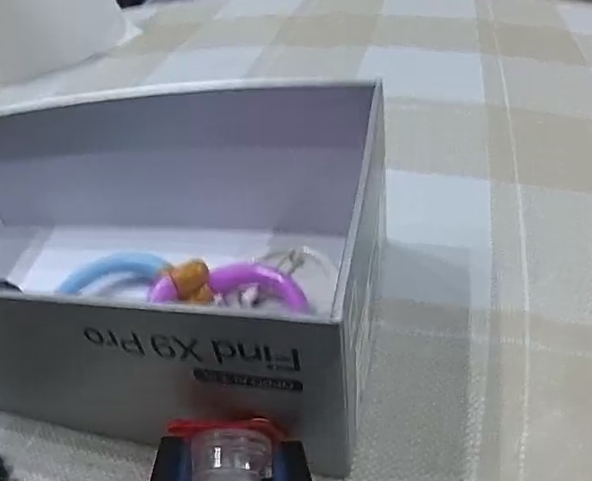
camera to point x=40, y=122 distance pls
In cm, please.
approximately 19.5 centimeters
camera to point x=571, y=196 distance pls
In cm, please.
approximately 21.5 centimeters
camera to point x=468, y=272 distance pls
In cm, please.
approximately 18.8 centimeters
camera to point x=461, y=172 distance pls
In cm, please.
approximately 23.3 centimeters
